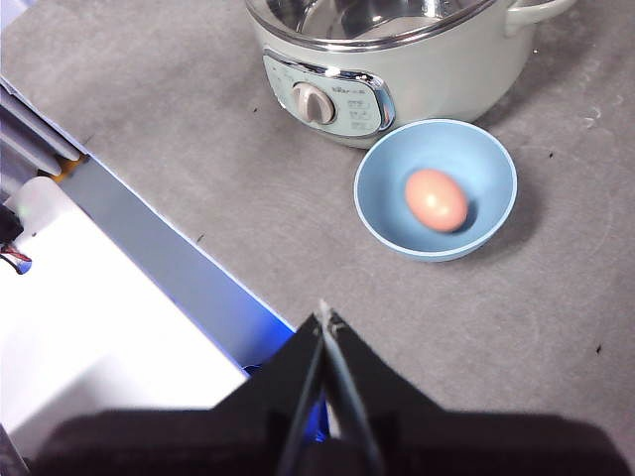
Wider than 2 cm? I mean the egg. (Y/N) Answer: Y
